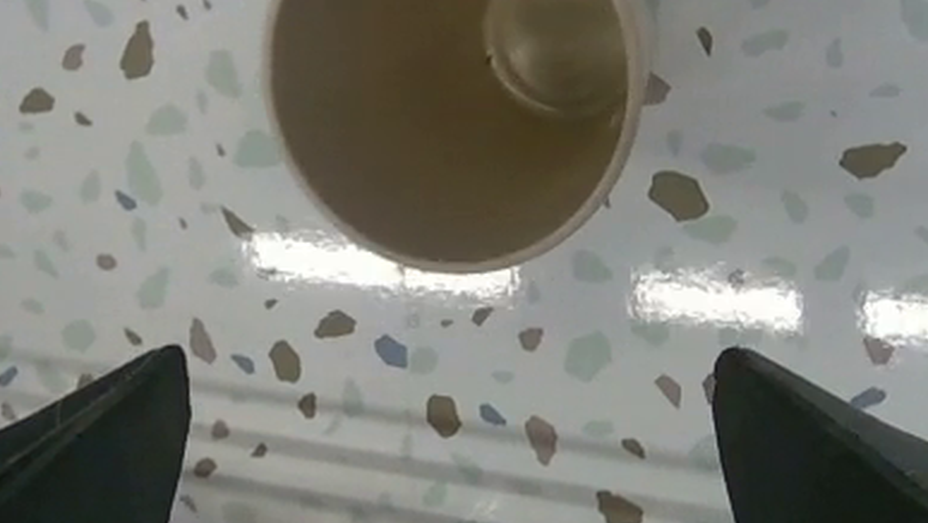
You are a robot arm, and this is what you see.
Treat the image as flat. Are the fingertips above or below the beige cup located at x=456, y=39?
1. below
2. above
1
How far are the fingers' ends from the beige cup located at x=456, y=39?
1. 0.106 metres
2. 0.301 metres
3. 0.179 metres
3
